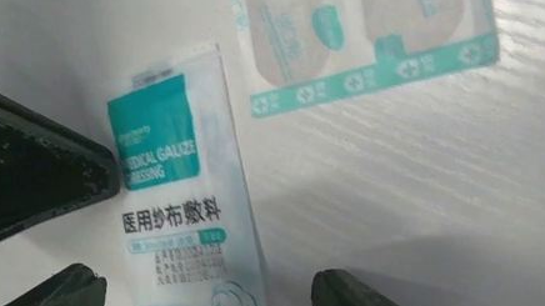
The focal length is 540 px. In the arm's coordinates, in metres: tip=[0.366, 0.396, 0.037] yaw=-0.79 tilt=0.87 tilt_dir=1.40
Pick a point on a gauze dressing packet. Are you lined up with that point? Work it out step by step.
Gauze dressing packet: at (189, 246)
Spot straight below the gripper: (247, 261)
Error right in the image ≈ -0.022 m
Error up in the image ≈ 0.001 m
Image right, in the arm's axes = (cos(yaw), sin(yaw)) = (cos(-0.79), sin(-0.79)) = (0.704, -0.710)
Image up, in the arm's axes = (-sin(yaw), cos(yaw)) = (0.710, 0.704)
Move = error right × image right + error up × image up = -0.022 × (0.704, -0.710) + 0.001 × (0.710, 0.704) = (-0.015, 0.016) m
Target = tip + move = (0.366, 0.396) + (-0.015, 0.016) = (0.351, 0.412) m
Distance to move = √((-0.015)² + 0.016²) = 0.022 m
Lined up (within 0.02 m)? 0.022 ≥ 0.02, so no
